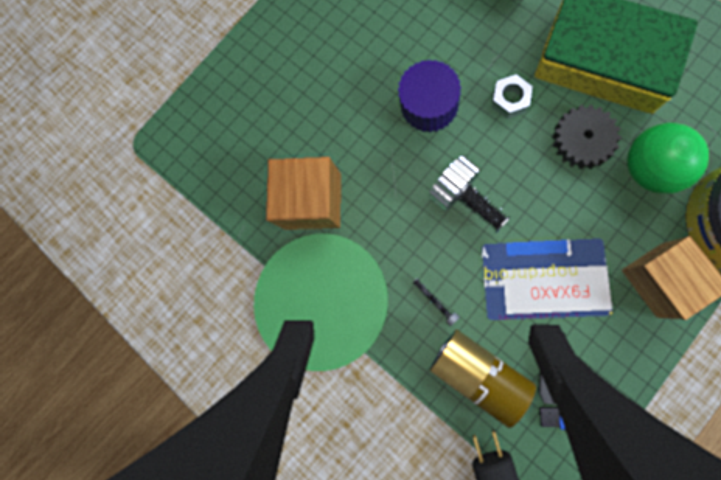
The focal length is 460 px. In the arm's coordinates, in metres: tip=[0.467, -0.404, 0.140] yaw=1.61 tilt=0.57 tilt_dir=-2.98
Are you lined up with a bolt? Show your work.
Bolt: at (437, 303)
Where the gripper would land: (425, 316)
Offset right in the picture ≈ 0.008 m
Offset up in the picture ≈ 0.009 m
Picture right, in the arm's axes = (cos(yaw), sin(yaw)) = (cos(1.61), sin(1.61)) = (-0.039, 0.999)
Picture up, in the arm's axes = (-sin(yaw), cos(yaw)) = (-0.999, -0.039)
Move = offset right × picture right + offset up × picture up = 0.008 × (-0.039, 0.999) + 0.009 × (-0.999, -0.039) = (-0.009, 0.008) m
New position = tip + move = (0.467, -0.404) + (-0.009, 0.008) = (0.458, -0.396) m
Distance to move = √((-0.009)² + 0.008²) = 0.012 m
Lined up (within 0.02 m)? 0.012 < 0.02, so yes
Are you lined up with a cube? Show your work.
Cube: at (303, 193)
Where the gripper would land: (425, 316)
Offset right in the picture ≈ -0.081 m
Offset up in the picture ≈ 0.080 m
Picture right, in the arm's axes = (cos(yaw), sin(yaw)) = (cos(1.61), sin(1.61)) = (-0.039, 0.999)
Picture up, in the arm's axes = (-sin(yaw), cos(yaw)) = (-0.999, -0.039)
Move = offset right × picture right + offset up × picture up = -0.081 × (-0.039, 0.999) + 0.080 × (-0.999, -0.039) = (-0.077, -0.084) m
New position = tip + move = (0.467, -0.404) + (-0.077, -0.084) = (0.390, -0.488) m
Distance to move = √((-0.077)² + (-0.084)²) = 0.114 m
Lined up (within 0.02 m)? 0.114 ≥ 0.02, so no
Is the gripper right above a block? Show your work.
Block: at (676, 280)
Where the gripper would land: (425, 316)
Offset right in the picture ≈ 0.156 m
Offset up in the picture ≈ 0.025 m
Picture right, in the arm's axes = (cos(yaw), sin(yaw)) = (cos(1.61), sin(1.61)) = (-0.039, 0.999)
Picture up, in the arm's axes = (-sin(yaw), cos(yaw)) = (-0.999, -0.039)
Move = offset right × picture right + offset up × picture up = 0.156 × (-0.039, 0.999) + 0.025 × (-0.999, -0.039) = (-0.031, 0.155) m
New position = tip + move = (0.467, -0.404) + (-0.031, 0.155) = (0.436, -0.249) m
Distance to move = √((-0.031)² + 0.155²) = 0.158 m
Lined up (within 0.02 m)? 0.158 ≥ 0.02, so no
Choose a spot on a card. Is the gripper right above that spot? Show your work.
Card: at (546, 280)
Where the gripper would land: (425, 316)
Offset right in the picture ≈ 0.085 m
Offset up in the picture ≈ 0.027 m
Picture right, in the arm's axes = (cos(yaw), sin(yaw)) = (cos(1.61), sin(1.61)) = (-0.039, 0.999)
Picture up, in the arm's axes = (-sin(yaw), cos(yaw)) = (-0.999, -0.039)
Move = offset right × picture right + offset up × picture up = 0.085 × (-0.039, 0.999) + 0.027 × (-0.999, -0.039) = (-0.030, 0.084) m
New position = tip + move = (0.467, -0.404) + (-0.030, 0.084) = (0.437, -0.320) m
Distance to move = √((-0.030)² + 0.084²) = 0.089 m
Lined up (within 0.02 m)? 0.089 ≥ 0.02, so no
